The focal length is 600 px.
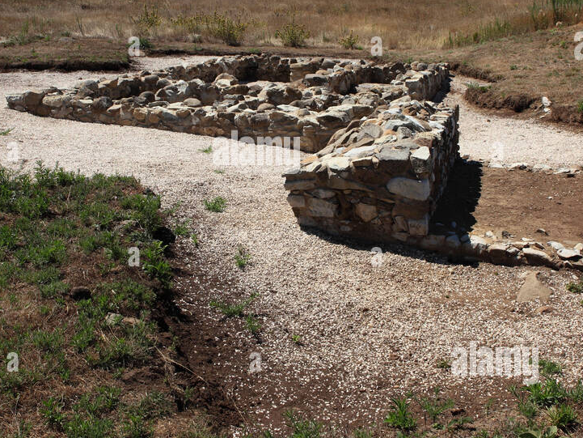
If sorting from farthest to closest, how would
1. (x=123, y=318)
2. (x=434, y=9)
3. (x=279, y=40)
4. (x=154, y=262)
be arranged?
(x=434, y=9), (x=279, y=40), (x=154, y=262), (x=123, y=318)

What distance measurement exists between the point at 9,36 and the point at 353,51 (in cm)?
1115

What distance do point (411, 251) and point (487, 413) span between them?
250 centimetres

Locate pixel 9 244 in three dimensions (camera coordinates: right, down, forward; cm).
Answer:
(-261, 24, 538)

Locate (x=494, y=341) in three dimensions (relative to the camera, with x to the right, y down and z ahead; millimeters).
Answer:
(1607, 965, 4908)

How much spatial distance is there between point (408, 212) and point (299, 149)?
3.97 metres

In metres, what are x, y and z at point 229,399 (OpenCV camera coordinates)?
(-0.45, 1.27, 4.26)

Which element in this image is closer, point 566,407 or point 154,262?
point 566,407

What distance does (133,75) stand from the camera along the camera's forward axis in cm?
1318

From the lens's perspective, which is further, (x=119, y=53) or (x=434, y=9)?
(x=434, y=9)

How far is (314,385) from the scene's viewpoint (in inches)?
176

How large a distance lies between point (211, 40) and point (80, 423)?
1862 cm

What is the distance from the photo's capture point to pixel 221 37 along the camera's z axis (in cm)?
2049

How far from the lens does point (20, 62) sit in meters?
15.1

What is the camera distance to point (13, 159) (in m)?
8.26

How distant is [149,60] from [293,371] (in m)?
14.6

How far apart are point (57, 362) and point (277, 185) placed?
4.30 meters

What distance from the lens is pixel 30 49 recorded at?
1668 centimetres

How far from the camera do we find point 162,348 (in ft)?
14.5

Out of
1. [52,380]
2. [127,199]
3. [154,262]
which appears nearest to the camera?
[52,380]

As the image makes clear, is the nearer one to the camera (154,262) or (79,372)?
(79,372)

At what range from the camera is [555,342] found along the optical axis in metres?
4.85

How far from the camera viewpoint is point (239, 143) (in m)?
10.0
